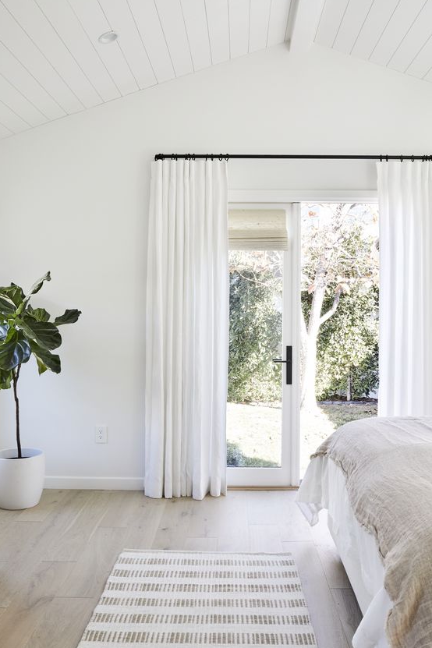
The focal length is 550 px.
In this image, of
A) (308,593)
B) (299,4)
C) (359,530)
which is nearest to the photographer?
(359,530)

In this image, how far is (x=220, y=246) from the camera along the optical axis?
375 cm

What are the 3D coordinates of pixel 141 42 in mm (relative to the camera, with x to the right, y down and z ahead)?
(-445, -1682, 3235)

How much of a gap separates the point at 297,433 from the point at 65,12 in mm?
2975

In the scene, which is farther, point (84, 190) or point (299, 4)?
point (84, 190)

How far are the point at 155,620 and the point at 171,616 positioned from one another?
0.24 feet

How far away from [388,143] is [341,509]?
2600mm

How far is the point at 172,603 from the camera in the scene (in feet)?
7.86

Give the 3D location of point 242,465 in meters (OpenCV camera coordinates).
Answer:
(0.19, 1.02, 3.97)

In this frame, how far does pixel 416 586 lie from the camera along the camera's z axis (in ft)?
4.62

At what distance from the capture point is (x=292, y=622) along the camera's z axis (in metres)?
2.25

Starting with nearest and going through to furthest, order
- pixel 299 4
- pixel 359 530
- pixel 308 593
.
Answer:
pixel 359 530, pixel 308 593, pixel 299 4

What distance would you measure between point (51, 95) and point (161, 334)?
1691mm

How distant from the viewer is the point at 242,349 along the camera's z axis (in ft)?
13.0

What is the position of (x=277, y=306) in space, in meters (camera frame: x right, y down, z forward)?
(0.44, -0.13, 3.95)

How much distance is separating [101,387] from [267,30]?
2.67 metres

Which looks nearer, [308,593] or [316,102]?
[308,593]

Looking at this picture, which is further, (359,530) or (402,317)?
(402,317)

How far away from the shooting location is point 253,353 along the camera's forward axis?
3.96 metres

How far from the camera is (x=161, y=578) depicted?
2.61m

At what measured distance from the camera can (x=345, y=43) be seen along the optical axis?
12.1 ft

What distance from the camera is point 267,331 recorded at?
396 cm

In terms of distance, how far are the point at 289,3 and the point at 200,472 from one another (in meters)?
3.04
